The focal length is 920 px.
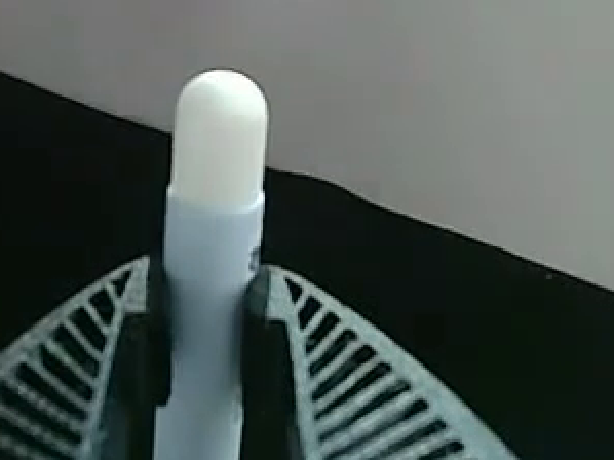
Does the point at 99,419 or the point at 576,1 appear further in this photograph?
the point at 576,1

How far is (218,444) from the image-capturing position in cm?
14.0

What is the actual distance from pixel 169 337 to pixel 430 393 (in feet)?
0.14

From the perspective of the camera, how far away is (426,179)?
17.78 inches

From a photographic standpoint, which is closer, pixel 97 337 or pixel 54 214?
pixel 97 337

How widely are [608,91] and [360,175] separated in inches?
5.75

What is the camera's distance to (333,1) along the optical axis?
1.326ft

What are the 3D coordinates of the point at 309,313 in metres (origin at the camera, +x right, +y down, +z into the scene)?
(0.000, 0.011, 0.126)

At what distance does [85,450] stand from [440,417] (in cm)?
3.8

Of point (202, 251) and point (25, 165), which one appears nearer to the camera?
point (202, 251)

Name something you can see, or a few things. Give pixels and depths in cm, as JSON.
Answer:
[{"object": "upright white-capped pen", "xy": [218, 138], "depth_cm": 12.7}, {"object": "plain white wall", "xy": [516, 5], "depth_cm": 35.8}]

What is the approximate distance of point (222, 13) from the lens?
0.45m

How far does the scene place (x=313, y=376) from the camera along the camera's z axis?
0.365 ft

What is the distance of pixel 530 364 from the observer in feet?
1.45

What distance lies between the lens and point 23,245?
51.5cm

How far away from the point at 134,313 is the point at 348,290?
35.3 cm

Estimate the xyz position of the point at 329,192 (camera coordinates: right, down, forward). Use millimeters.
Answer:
(12, -21, 506)

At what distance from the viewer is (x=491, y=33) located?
373 mm
